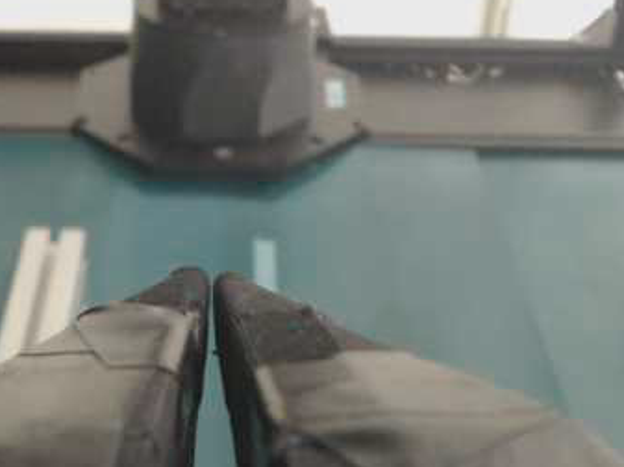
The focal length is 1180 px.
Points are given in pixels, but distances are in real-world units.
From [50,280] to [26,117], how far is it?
236 millimetres

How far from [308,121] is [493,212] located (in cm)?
14.9

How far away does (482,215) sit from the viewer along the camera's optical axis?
738 mm

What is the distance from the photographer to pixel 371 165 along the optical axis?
0.790 m

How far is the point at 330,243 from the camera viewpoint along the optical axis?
27.59 inches

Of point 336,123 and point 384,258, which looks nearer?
point 384,258

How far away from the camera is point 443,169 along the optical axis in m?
0.790

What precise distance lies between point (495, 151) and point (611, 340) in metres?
0.220

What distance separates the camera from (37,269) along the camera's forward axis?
0.647 meters

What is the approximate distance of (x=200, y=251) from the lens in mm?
684

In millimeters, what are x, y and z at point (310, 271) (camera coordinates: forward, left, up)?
(672, 1, -22)

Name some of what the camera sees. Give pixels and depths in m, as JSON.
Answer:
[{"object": "rail", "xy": [37, 293], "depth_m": 0.630}]

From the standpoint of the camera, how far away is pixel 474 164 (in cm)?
79.8

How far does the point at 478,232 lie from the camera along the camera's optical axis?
0.722m

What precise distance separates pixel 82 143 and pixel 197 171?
0.096 m

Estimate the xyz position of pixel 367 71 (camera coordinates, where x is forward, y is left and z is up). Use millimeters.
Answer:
(939, -44, 128)
